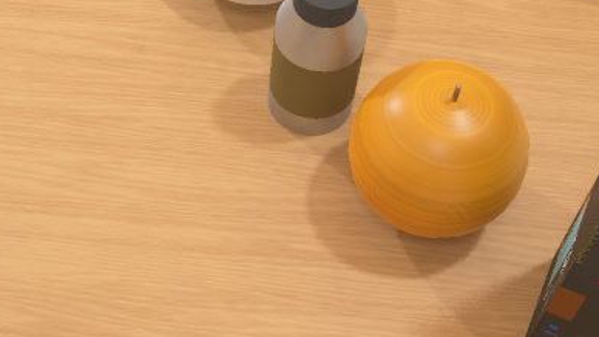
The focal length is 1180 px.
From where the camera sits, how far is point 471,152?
51.7 cm

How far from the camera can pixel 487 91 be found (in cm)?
53.1

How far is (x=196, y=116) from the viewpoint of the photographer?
602 millimetres

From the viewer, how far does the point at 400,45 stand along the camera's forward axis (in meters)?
0.638

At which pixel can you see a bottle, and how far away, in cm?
[317,50], 54.8 cm

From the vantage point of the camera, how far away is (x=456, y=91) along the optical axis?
20.37 inches

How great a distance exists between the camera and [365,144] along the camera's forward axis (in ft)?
1.752
